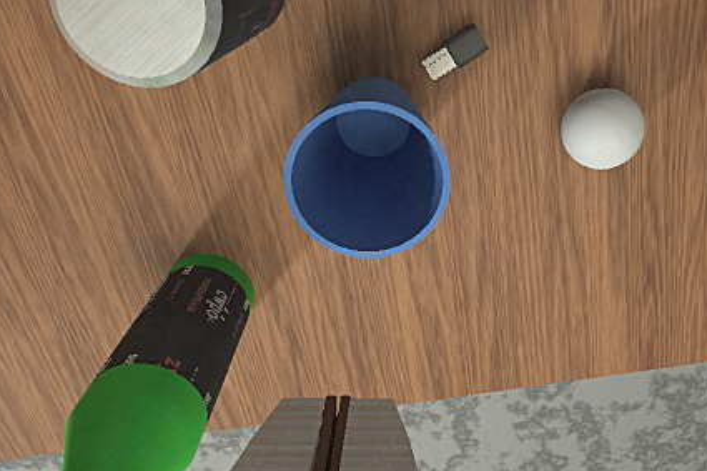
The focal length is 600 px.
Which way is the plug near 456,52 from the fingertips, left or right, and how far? Right by 4.0 cm
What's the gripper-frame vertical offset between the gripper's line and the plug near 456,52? Up by 3.7 cm
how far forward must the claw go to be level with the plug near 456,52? Approx. 23.5 cm
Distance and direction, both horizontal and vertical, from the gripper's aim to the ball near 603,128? Right by 11.3 cm and up by 0.2 cm
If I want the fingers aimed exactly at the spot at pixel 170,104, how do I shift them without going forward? Left by 11.6 cm and up by 0.8 cm
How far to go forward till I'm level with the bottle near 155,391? Approx. 12.8 cm
